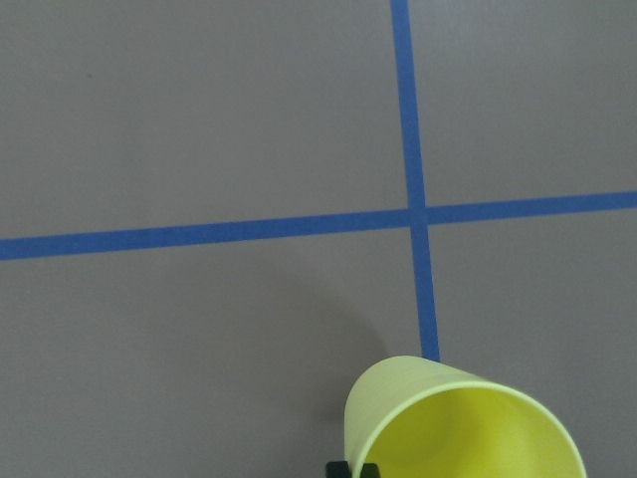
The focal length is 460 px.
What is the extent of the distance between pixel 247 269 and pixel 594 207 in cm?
20.3

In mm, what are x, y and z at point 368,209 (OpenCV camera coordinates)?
(27, -17, 248)

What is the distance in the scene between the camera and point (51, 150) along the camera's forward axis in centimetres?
22.2

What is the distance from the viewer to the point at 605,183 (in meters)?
0.271

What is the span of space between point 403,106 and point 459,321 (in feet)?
0.400

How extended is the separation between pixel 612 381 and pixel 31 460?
315mm

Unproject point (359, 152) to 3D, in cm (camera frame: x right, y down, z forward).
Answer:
(2.2, -4.8, 24.8)

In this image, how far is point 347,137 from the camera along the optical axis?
9.71 inches

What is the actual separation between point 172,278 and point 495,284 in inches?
6.85

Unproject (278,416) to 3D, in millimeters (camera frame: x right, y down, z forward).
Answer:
(-21, 90, 239)

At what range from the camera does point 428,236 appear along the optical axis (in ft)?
0.831

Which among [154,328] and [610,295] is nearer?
[154,328]

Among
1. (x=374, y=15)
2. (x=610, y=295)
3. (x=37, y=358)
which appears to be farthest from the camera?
(x=610, y=295)

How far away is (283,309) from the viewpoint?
240 millimetres

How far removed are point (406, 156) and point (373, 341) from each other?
0.101 meters

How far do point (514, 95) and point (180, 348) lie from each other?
0.228 m

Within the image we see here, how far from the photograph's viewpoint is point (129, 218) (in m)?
0.228

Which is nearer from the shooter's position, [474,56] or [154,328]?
[154,328]

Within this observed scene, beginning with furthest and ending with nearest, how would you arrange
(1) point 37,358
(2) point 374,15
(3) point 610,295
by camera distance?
(3) point 610,295 > (2) point 374,15 > (1) point 37,358

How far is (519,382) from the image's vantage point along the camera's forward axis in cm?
26.1

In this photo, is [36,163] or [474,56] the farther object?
[474,56]

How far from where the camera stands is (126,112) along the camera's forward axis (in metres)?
0.228

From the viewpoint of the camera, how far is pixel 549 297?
0.265 m
